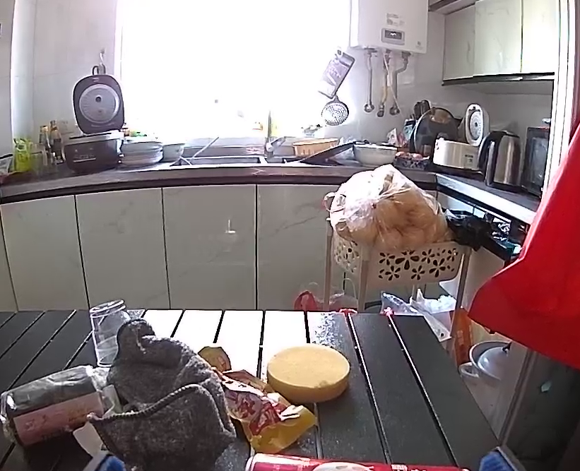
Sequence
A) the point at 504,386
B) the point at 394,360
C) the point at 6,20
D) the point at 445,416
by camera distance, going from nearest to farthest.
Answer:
1. the point at 445,416
2. the point at 394,360
3. the point at 504,386
4. the point at 6,20

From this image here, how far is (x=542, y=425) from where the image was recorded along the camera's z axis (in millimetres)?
864

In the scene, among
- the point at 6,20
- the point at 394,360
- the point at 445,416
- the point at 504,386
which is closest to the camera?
the point at 445,416

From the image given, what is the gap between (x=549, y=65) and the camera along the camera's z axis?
138.2 centimetres

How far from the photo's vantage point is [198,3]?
2.126 meters

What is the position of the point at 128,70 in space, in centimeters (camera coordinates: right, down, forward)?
(-87.0, -94.3, 216.4)

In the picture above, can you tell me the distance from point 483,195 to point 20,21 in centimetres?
236.4

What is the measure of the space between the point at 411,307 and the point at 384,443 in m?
0.928

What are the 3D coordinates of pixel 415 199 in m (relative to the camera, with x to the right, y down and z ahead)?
(0.268, -0.084, 0.916)

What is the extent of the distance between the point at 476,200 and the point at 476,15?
3.552 feet

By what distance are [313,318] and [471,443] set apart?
305 mm

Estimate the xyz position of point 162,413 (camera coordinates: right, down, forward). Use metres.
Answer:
(-0.093, 0.125, 0.286)

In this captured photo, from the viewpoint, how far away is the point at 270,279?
192.0 cm

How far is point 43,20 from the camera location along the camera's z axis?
195.8cm

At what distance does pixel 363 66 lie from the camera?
225.7 centimetres

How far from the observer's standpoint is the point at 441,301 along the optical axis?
4.147ft

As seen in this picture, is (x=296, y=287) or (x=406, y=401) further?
(x=296, y=287)

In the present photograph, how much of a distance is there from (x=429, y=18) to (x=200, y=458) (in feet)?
8.281

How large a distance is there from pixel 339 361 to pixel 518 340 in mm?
462

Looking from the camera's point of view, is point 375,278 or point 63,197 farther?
point 63,197

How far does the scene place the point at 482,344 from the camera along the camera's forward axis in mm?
1146

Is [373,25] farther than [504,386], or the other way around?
[373,25]

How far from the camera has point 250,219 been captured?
184.8 cm
